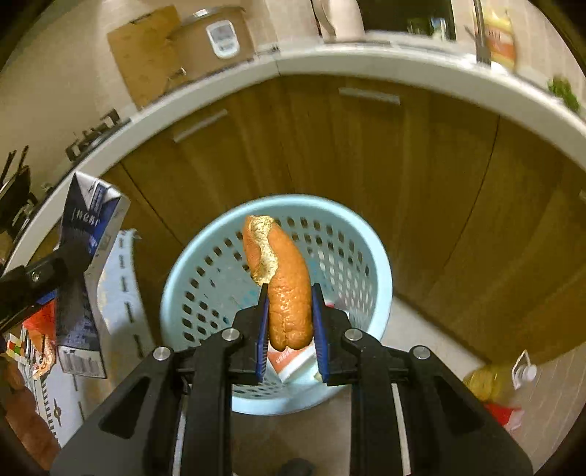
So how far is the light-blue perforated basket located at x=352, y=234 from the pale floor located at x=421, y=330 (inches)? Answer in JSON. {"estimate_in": 28.0}
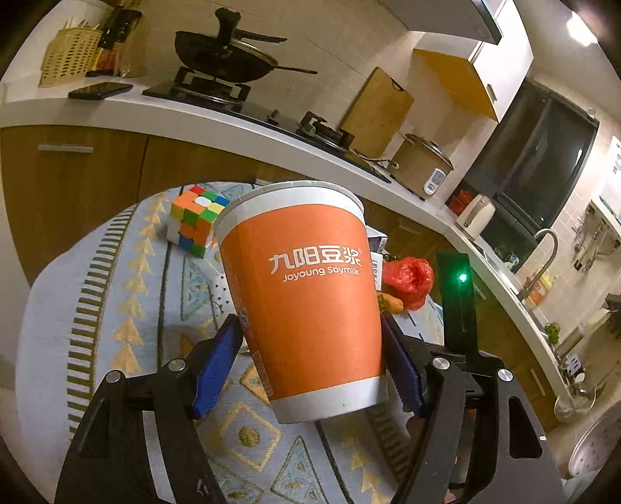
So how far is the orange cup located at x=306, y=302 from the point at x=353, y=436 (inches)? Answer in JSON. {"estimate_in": 7.4}
